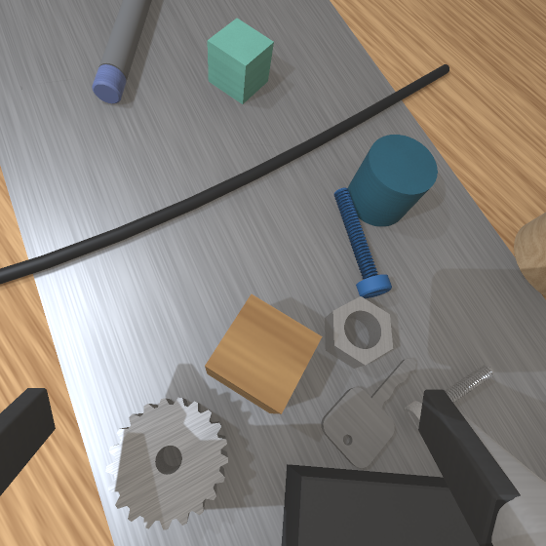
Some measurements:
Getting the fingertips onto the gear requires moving twenty-nine millimetres to the left, thirty-seven millimetres down and thirteen millimetres forward.
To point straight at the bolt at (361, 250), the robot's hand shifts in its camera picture up.
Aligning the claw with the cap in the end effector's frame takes sixty-three millimetres to the right and fifty-four millimetres up.
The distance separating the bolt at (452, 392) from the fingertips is one hundred seven millimetres.
